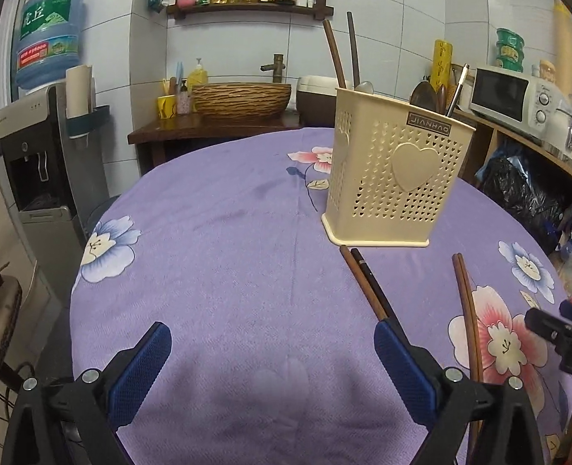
**Question:** Camera distance of the purple floral tablecloth located at column 231, row 220? No need to be exact.
**Answer:** 11 inches

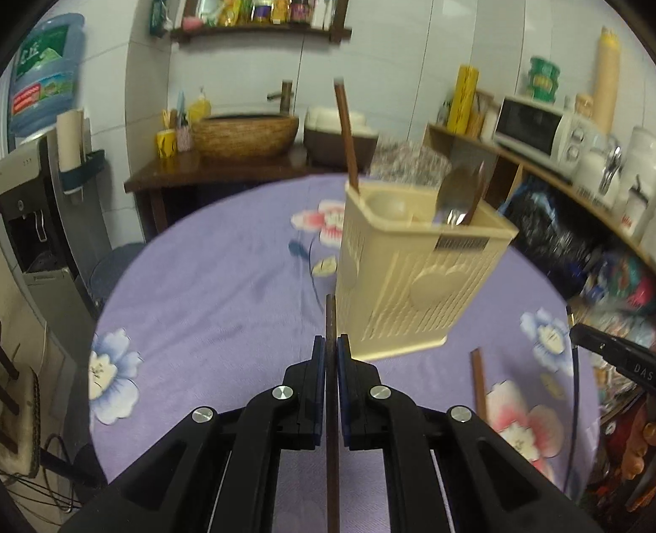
**Question:** Camera distance of the spot at column 318, row 187? No need to be exact.
**Answer:** 22 inches

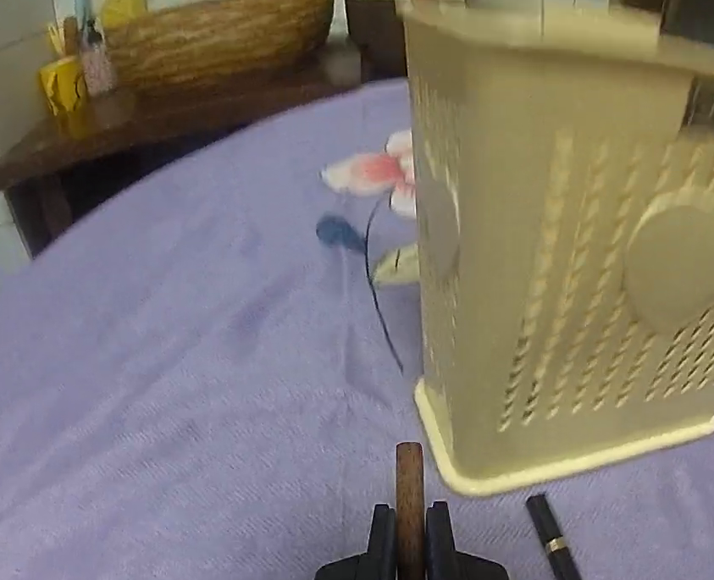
**Question:** Camera distance of the beige perforated utensil holder located at column 621, row 241? No need to be exact.
**Answer:** 4 inches

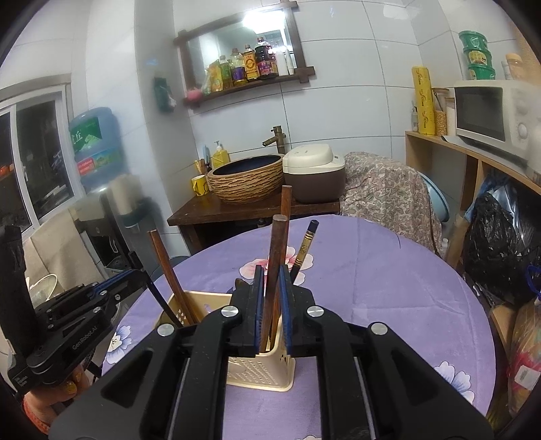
**Question:** Camera distance of the brown wooden chopstick located at column 276, row 257? No need to be exact.
**Answer:** 5 inches

